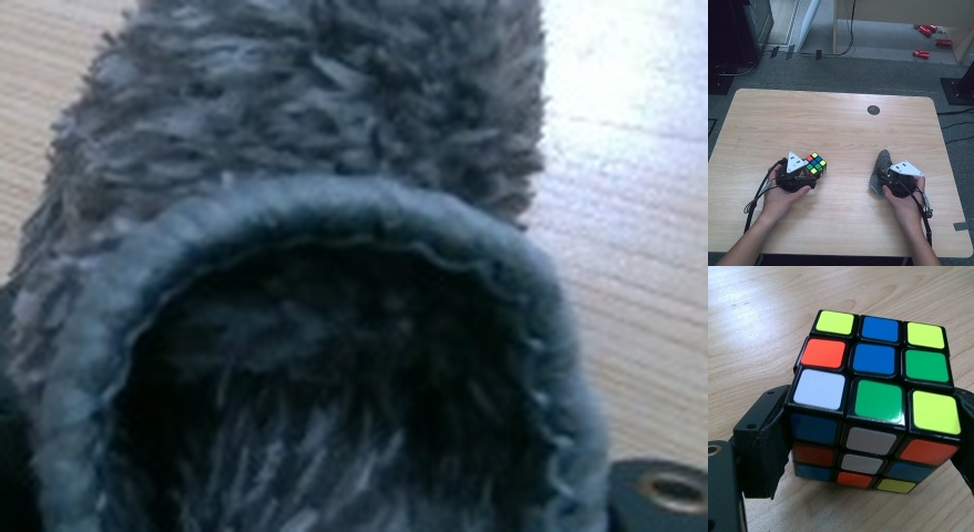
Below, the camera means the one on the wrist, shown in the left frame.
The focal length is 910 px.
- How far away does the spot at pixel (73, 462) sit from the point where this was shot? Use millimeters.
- 65 mm
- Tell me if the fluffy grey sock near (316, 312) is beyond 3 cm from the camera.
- yes
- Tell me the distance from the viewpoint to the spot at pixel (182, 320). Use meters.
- 0.072 m
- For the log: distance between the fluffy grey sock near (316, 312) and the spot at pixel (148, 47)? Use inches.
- 1.1 in
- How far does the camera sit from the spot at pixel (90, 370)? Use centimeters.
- 6.5 cm
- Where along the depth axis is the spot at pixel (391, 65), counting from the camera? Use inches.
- 3.0 in
